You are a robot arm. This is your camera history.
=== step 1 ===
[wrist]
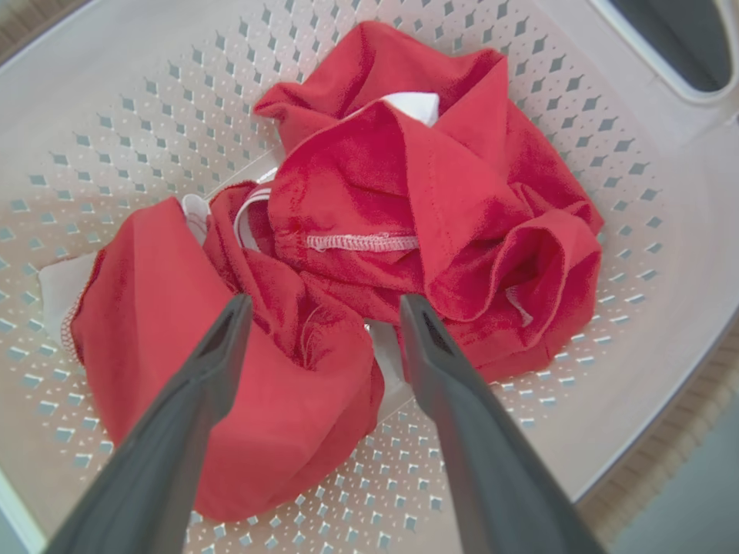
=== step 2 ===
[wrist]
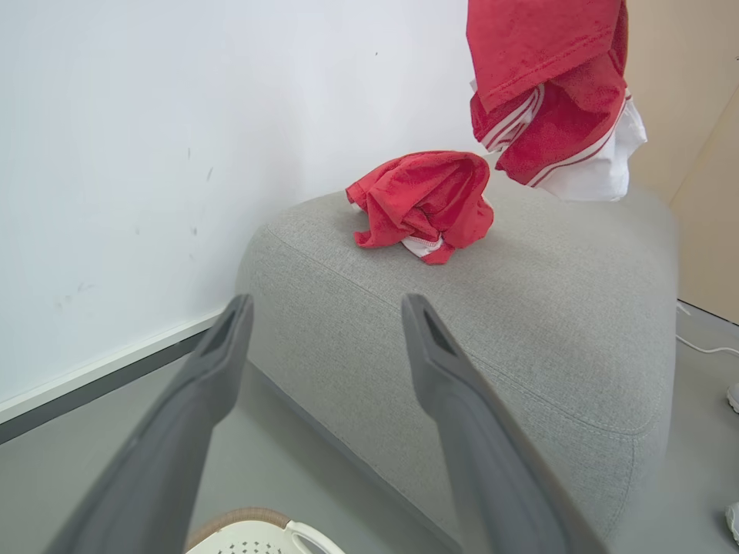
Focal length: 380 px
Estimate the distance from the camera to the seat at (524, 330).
Around 40.3 centimeters.
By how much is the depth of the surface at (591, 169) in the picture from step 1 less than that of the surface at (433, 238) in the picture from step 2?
25.1 centimeters.
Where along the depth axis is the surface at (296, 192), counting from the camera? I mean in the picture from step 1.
Around 18.5 centimeters.
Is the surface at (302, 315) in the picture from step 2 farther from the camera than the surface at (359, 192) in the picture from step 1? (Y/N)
Y.
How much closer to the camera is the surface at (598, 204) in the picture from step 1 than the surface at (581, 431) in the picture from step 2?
14.2 centimeters.
